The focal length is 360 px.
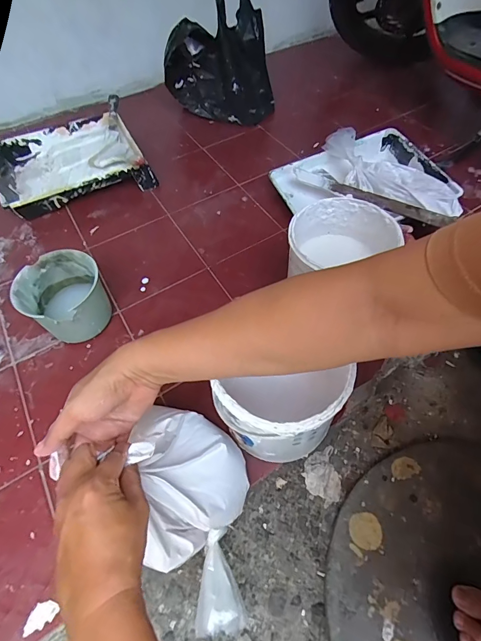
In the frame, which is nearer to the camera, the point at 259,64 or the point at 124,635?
the point at 124,635

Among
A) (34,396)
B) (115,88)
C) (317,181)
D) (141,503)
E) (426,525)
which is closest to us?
(141,503)

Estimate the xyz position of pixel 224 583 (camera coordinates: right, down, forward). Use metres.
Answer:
(-0.019, 0.327, 0.498)

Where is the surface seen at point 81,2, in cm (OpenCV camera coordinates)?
(-52.3, -105.4, 111.4)

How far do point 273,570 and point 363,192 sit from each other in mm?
699

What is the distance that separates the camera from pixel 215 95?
1.073 metres

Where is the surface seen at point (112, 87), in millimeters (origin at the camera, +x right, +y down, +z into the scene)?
(-478, -880, 1295)

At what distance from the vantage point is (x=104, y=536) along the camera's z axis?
0.995 ft

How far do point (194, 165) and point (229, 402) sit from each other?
796 mm

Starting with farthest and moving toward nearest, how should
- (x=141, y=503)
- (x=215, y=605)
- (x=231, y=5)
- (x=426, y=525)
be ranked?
(x=231, y=5)
(x=426, y=525)
(x=215, y=605)
(x=141, y=503)

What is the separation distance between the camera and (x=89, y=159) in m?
0.980

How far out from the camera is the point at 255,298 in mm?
314

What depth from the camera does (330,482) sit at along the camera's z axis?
59.1cm

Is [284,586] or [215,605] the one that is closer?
[215,605]

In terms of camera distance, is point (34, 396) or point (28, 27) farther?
point (28, 27)

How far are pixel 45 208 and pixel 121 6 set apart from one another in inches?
32.47

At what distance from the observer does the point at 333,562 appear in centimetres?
52.5

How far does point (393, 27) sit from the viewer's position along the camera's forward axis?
1.193 m

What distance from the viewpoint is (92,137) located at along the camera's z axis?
105.4 centimetres

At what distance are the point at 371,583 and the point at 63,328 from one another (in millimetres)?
598

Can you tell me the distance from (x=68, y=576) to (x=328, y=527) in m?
0.389

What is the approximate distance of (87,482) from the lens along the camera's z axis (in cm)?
32.4

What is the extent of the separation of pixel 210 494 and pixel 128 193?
2.496 feet
